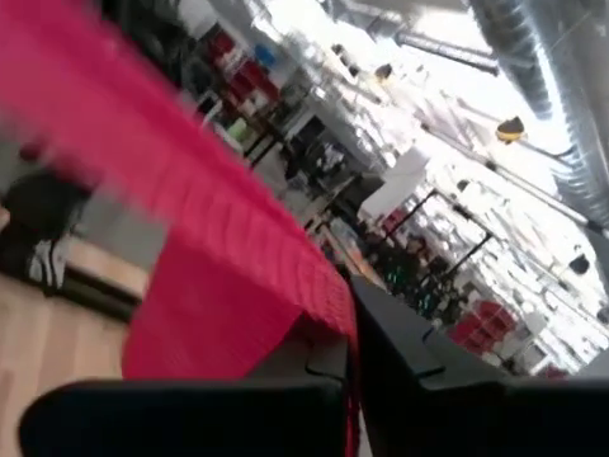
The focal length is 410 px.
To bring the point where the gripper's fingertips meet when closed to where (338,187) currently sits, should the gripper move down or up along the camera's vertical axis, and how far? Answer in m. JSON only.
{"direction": "up", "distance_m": 0.453}

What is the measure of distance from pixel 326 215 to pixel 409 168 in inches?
40.82

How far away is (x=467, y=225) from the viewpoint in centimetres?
440.7

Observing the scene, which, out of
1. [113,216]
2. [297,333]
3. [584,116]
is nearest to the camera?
[297,333]

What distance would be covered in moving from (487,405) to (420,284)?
13.500 feet

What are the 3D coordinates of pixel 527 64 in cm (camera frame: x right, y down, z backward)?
(161.3, -119.0, -292.9)

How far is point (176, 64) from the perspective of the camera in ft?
1.653

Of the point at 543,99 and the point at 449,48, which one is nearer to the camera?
the point at 543,99

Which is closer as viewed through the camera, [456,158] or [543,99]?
[543,99]

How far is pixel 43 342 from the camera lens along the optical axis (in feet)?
1.897

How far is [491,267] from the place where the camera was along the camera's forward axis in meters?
4.598

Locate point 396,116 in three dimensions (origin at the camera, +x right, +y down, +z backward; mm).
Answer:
(1098, -1341, -4864)

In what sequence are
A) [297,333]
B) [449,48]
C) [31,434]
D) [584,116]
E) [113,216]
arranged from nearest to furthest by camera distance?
[31,434], [297,333], [113,216], [584,116], [449,48]

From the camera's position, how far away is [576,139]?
10.482ft

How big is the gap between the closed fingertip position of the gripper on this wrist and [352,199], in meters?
4.249

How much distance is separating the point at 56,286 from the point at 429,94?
15.212ft

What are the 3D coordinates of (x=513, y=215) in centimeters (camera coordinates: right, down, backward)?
(229.6, -14.7, -447.9)

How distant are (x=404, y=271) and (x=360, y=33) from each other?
2.854m

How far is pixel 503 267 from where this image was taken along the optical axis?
15.025ft

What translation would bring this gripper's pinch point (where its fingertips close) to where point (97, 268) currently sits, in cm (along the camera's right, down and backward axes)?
(-40.8, 5.9, -67.0)

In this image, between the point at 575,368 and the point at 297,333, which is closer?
the point at 297,333

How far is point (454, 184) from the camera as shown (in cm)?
461.9

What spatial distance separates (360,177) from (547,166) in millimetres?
1773

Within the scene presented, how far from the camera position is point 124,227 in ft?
8.428

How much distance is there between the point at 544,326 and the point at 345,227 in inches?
102.87

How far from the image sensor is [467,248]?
447.5cm

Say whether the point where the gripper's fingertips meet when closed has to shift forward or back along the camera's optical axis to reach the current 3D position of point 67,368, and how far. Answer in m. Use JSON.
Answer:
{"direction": "forward", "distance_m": 0.464}
